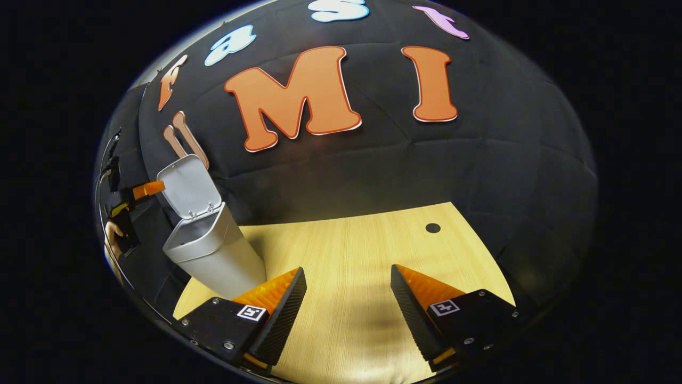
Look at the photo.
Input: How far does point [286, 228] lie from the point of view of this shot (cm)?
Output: Point [286, 228] sits about 66.4 cm away.
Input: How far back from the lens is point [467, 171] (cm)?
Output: The depth is 51.1 cm.
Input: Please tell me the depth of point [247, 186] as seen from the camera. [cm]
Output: Approximately 55.2 cm.
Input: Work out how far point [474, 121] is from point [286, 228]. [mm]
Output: Looks like 843 mm.
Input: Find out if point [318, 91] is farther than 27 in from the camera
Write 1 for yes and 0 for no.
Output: 0
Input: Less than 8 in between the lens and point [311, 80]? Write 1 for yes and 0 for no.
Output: 0
